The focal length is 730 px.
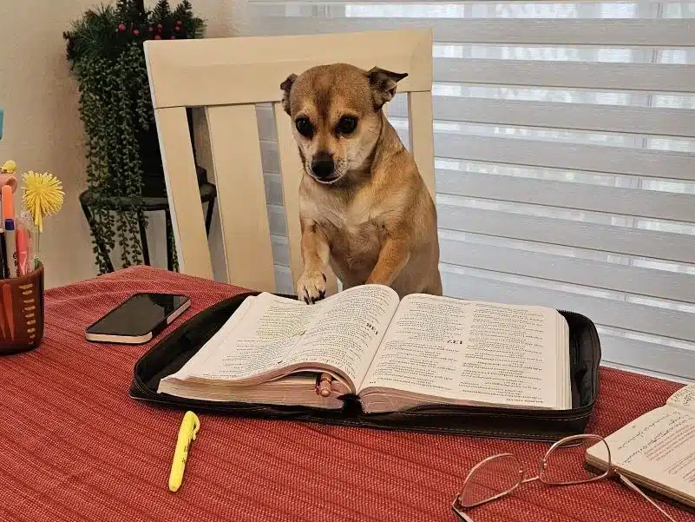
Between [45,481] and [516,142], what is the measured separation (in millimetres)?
1381

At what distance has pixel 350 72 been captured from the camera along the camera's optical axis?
1244 mm

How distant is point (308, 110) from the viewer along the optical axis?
1.23 metres

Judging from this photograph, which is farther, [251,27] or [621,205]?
[251,27]

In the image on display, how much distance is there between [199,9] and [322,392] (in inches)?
67.5

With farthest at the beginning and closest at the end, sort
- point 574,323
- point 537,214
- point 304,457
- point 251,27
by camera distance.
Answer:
point 251,27 → point 537,214 → point 574,323 → point 304,457

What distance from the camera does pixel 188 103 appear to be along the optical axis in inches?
56.3

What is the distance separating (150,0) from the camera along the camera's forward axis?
7.32 feet

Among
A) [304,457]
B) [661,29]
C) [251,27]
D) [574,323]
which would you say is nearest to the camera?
[304,457]

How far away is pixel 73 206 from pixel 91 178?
19 centimetres

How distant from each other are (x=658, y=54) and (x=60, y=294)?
4.27 ft

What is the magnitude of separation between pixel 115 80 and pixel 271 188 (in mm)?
580

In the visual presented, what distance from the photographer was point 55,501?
0.69 m

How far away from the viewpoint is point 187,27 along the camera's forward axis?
1983mm

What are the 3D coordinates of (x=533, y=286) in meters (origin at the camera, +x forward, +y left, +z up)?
(1.89, -0.48, -0.07)

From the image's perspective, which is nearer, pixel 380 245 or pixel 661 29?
pixel 380 245

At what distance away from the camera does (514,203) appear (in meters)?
1.85

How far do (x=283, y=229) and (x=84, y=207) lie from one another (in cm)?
59

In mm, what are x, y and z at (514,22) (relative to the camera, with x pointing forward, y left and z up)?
(1695, -388, 555)

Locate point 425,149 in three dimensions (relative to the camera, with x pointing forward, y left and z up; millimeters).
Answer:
(1587, -170, 242)

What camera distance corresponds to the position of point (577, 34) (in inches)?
64.3

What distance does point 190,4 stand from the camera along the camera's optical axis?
2098mm
